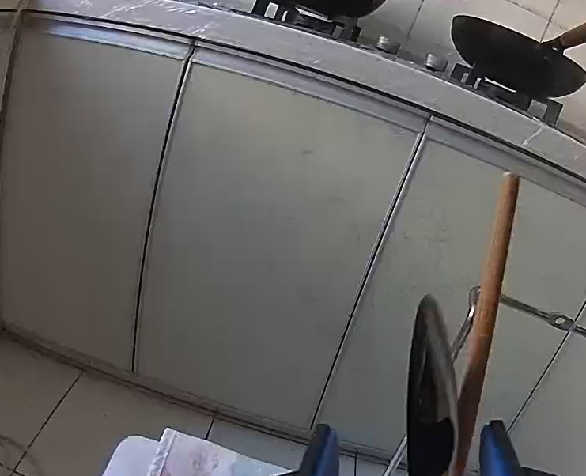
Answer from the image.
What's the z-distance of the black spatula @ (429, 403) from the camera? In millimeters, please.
I'd estimate 100 mm.
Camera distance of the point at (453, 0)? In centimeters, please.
I'd say 113.2 cm.
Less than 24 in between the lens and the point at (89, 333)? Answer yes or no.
no
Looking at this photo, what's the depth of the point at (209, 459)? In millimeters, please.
I'd say 295 mm.
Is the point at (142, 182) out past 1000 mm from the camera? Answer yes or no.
no
